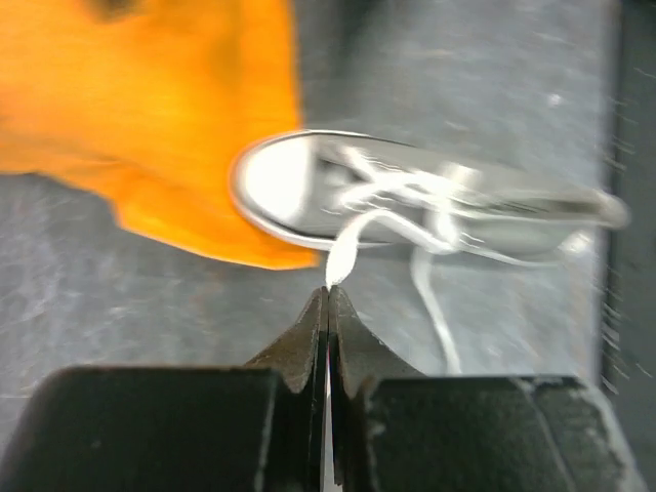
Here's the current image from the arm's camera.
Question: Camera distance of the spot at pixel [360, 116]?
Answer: Depth: 33.4 cm.

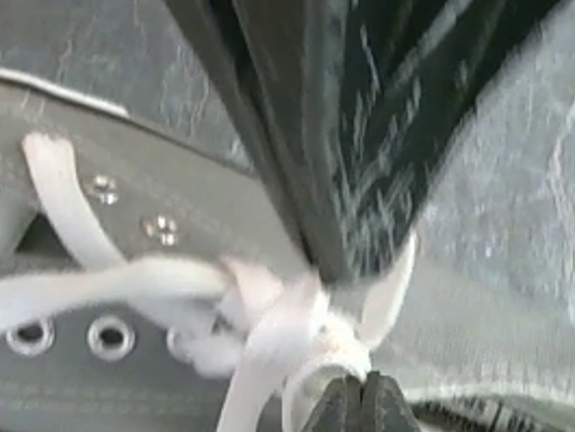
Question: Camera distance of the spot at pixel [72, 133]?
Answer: Depth: 20.2 cm.

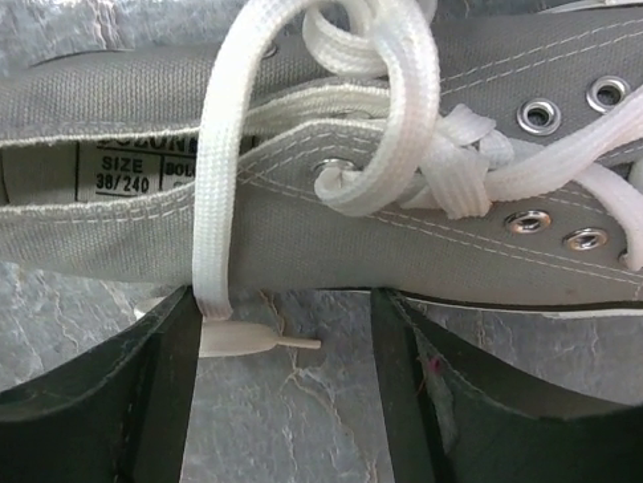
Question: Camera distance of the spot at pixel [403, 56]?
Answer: Depth: 8.8 cm.

